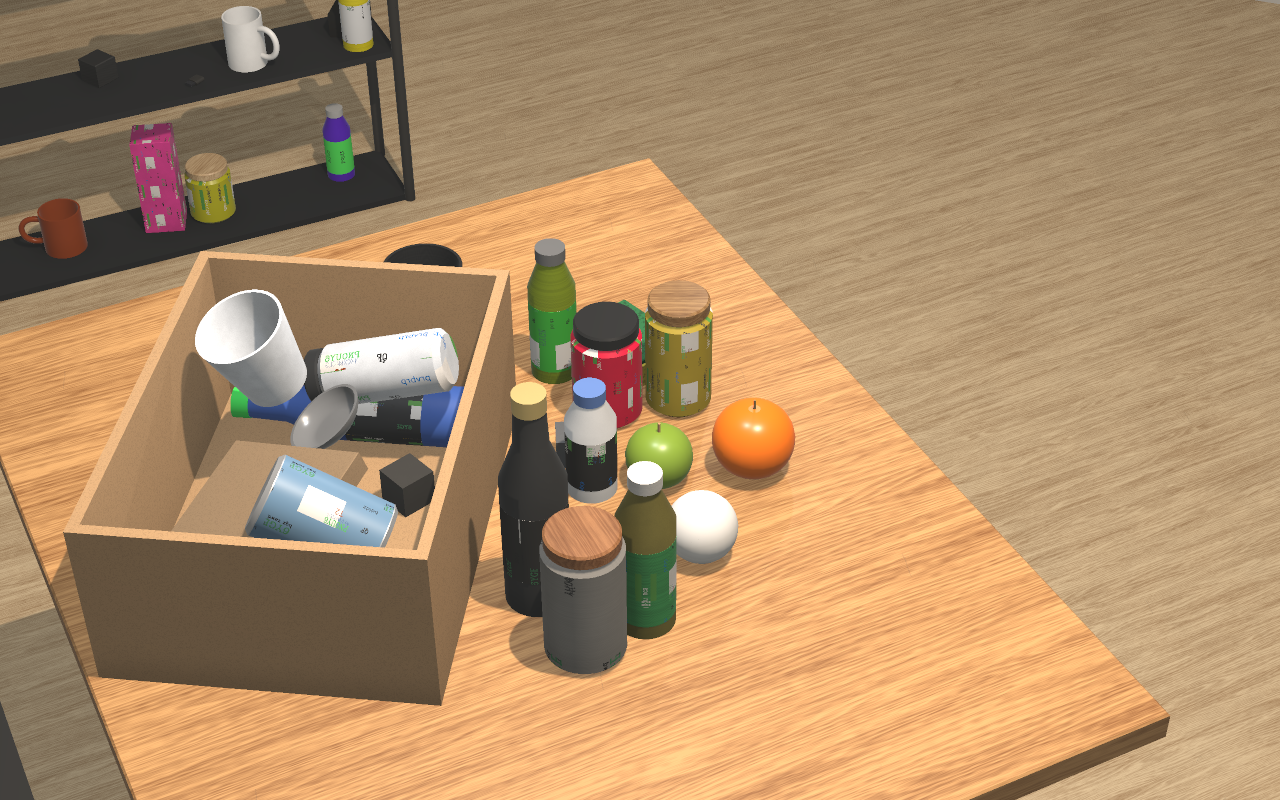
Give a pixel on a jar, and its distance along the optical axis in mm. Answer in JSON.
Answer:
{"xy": [385, 366], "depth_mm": 1917}

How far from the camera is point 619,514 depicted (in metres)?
1.750

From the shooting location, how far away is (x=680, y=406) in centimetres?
203.7

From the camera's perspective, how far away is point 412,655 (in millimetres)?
1721

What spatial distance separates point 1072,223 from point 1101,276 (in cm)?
16.1

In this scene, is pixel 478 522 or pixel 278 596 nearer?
pixel 278 596

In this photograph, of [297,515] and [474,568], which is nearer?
[297,515]

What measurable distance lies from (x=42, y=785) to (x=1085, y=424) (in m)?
1.615

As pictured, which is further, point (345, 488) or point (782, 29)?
point (782, 29)

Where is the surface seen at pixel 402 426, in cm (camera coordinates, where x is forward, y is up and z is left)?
(198.1, -2.5, 22.7)

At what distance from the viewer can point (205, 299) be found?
6.487 ft

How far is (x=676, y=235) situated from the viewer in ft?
7.548

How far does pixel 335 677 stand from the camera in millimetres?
1749

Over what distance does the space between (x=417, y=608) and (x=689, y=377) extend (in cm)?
44.6

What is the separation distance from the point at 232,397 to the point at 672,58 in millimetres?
2218

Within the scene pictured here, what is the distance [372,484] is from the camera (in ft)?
6.474

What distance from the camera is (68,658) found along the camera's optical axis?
2.817 m

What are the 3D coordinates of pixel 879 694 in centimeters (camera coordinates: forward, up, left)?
(176.3, -25.1, -20.4)
